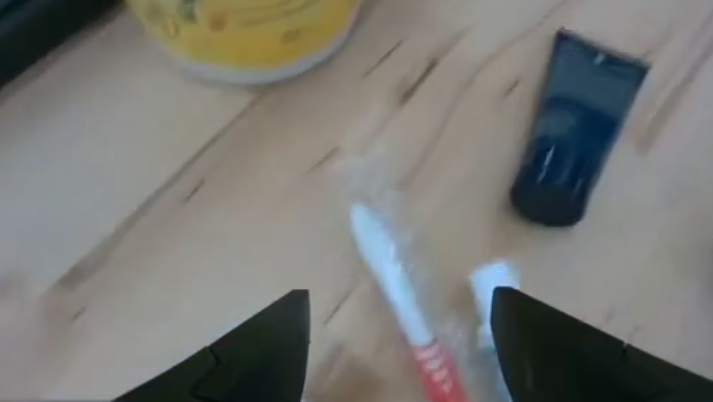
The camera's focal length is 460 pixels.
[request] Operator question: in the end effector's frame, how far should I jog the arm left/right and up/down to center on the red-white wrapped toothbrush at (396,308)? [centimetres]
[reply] It's 0.2 centimetres right and 3.8 centimetres down in the gripper's frame.
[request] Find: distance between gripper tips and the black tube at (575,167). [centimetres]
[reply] Something like 10.2 centimetres.
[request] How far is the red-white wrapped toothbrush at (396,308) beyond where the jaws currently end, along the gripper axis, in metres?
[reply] 0.059 metres.
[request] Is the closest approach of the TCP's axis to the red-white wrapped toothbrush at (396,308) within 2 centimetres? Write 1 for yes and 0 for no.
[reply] 0
